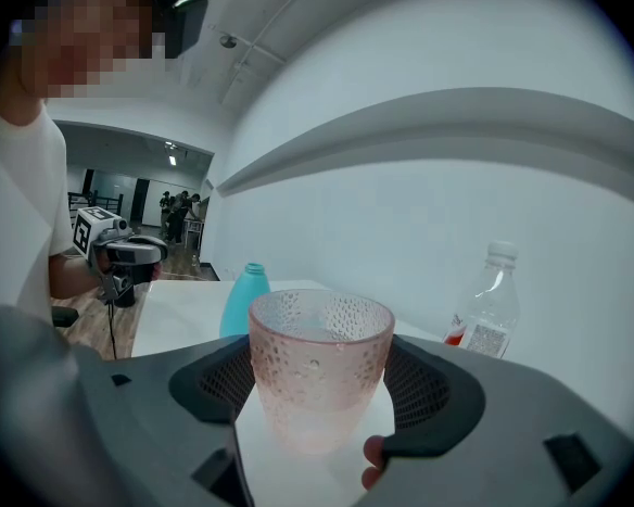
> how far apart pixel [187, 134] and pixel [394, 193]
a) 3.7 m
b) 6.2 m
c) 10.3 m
a) 3.7 m
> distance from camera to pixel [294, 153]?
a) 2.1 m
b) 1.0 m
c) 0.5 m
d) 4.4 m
b) 1.0 m
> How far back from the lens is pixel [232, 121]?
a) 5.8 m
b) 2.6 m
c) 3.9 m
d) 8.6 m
b) 2.6 m
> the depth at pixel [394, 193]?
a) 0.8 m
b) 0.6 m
b) 0.6 m
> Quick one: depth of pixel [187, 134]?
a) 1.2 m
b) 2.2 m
b) 2.2 m
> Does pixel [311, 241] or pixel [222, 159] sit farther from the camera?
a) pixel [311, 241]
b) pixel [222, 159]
b) pixel [222, 159]
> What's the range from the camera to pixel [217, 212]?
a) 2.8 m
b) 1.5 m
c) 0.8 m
a) 2.8 m
